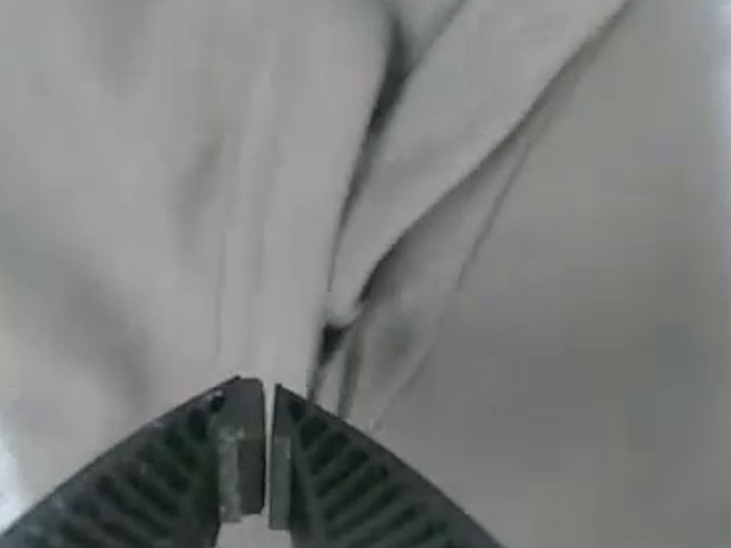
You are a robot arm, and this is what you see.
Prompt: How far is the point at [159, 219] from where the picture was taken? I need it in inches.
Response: I'd estimate 6.0 inches.

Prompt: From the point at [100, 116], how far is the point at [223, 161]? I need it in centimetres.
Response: Close to 2.1 centimetres.

